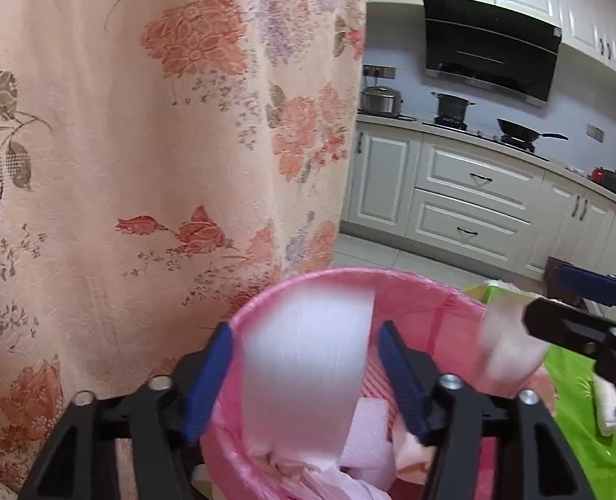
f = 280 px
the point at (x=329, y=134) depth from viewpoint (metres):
0.42
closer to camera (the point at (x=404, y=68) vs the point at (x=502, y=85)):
point at (x=502, y=85)
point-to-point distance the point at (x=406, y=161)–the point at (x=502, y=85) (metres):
0.97
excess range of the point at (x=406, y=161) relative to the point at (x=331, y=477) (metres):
1.33
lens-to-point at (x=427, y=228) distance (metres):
1.58
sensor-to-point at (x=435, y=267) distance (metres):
1.59
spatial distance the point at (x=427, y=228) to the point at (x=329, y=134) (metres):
1.34
